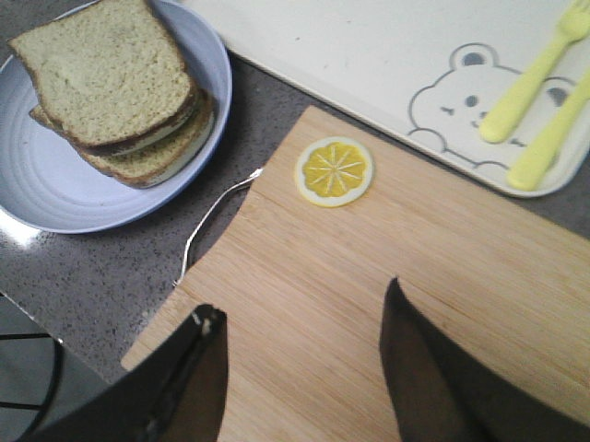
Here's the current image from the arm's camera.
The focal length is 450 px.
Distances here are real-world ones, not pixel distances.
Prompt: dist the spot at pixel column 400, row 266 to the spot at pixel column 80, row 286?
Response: 24.3 cm.

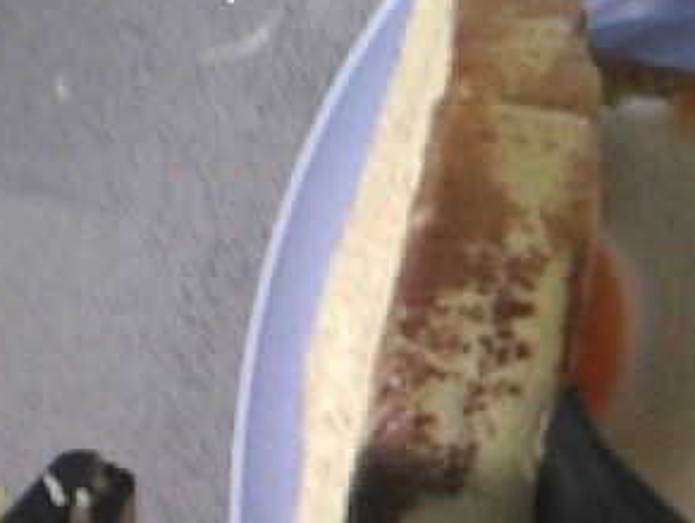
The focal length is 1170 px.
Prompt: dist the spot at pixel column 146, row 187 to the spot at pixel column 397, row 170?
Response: 31.5 cm.

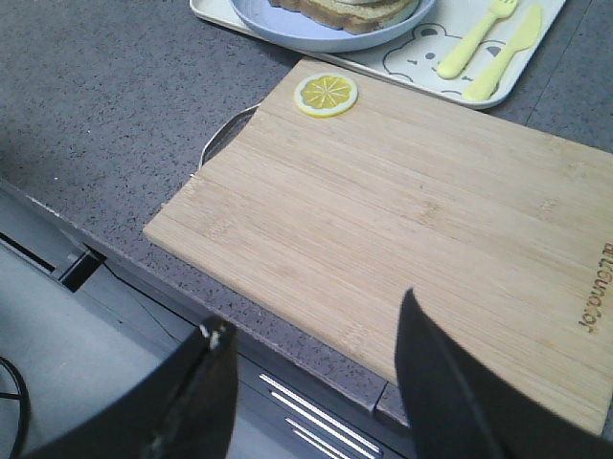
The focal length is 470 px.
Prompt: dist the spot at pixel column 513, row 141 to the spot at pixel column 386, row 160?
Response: 10.3 cm.

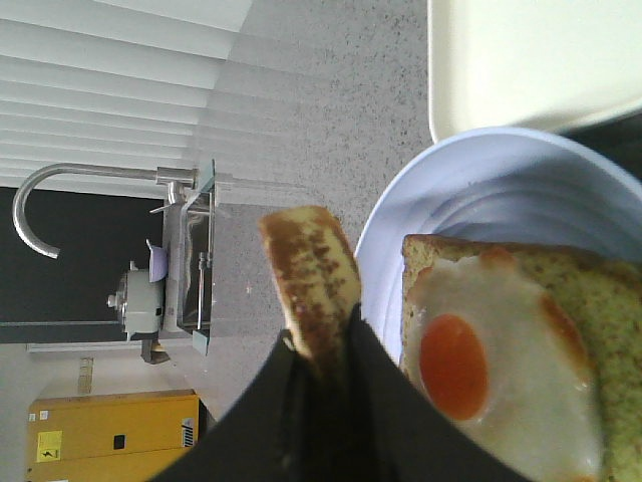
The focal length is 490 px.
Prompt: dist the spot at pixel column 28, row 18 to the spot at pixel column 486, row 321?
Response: 85.0 cm.

